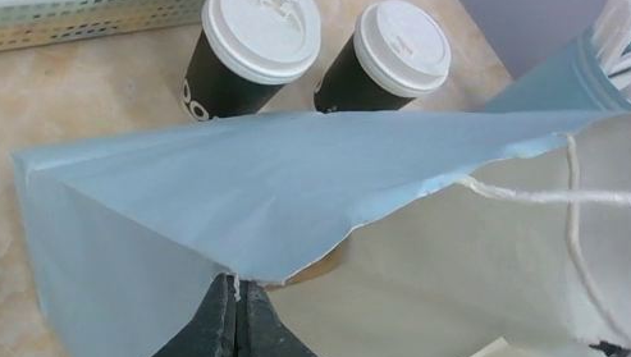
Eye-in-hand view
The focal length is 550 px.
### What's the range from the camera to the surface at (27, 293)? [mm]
Depth: 343 mm.

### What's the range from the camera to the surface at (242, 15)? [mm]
Depth: 391 mm.

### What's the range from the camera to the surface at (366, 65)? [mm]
Depth: 463 mm.

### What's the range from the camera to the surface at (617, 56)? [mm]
Depth: 530 mm.

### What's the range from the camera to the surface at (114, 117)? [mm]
Depth: 437 mm.

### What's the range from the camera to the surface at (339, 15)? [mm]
Depth: 640 mm.

